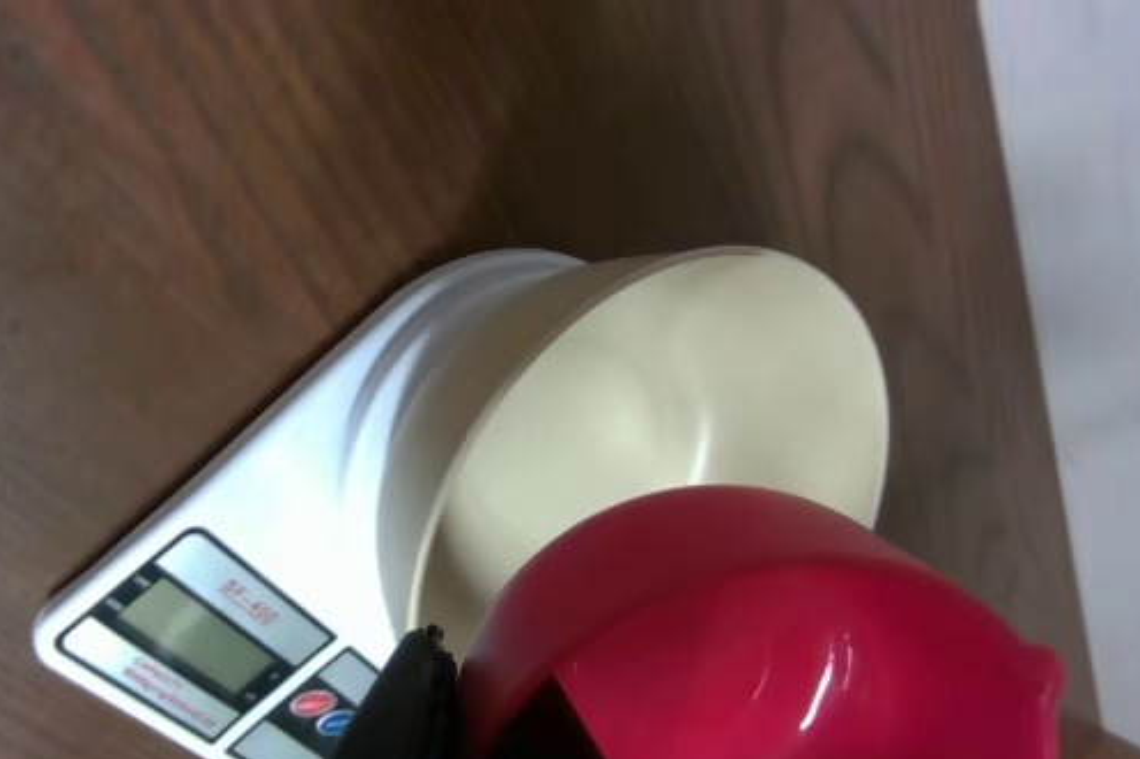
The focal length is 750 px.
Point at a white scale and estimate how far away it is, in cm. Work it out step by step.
Location: (224, 631)
Opposite edges: (157, 730), (432, 272)
Span in pixels = sqrt((432 - 157)^2 + (730 - 272)^2) = 534 px
True span ≈ 17.3 cm
Depth = focal length * true span / span in pixels = 750 * 17.3 / 534 = 24.3 cm
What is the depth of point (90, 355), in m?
0.211
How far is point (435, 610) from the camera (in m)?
0.233
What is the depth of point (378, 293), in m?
0.248
